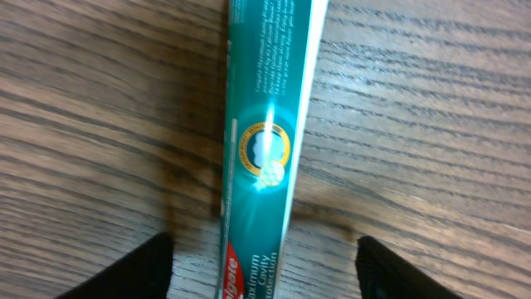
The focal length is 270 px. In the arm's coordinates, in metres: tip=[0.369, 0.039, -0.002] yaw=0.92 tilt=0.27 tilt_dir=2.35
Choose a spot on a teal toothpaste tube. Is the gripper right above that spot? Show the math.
Teal toothpaste tube: at (265, 141)
Where the gripper would land: (263, 245)
Error right in the picture ≈ 0.000 m
Error up in the picture ≈ 0.040 m
Picture right, in the arm's axes = (cos(yaw), sin(yaw)) = (cos(0.92), sin(0.92)) = (0.606, 0.796)
Picture up, in the arm's axes = (-sin(yaw), cos(yaw)) = (-0.796, 0.606)
Move = error right × picture right + error up × picture up = 0.000 × (0.606, 0.796) + 0.040 × (-0.796, 0.606) = (-0.032, 0.024) m
Goal = tip + move = (0.369, 0.039) + (-0.032, 0.024) = (0.337, 0.063) m
Distance to move = √((-0.032)² + 0.024²) = 0.040 m
Lined up (within 0.02 m)? 0.040 ≥ 0.02, so no
